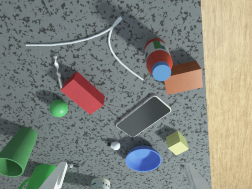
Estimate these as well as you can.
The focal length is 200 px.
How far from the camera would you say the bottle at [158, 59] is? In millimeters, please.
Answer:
I'd estimate 325 mm.
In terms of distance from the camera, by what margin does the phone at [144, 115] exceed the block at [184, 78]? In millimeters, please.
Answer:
101 mm.
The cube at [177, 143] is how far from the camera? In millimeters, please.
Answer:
Roughly 508 mm.
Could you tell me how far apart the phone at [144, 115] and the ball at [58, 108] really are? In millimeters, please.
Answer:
Roughly 208 mm in a straight line.
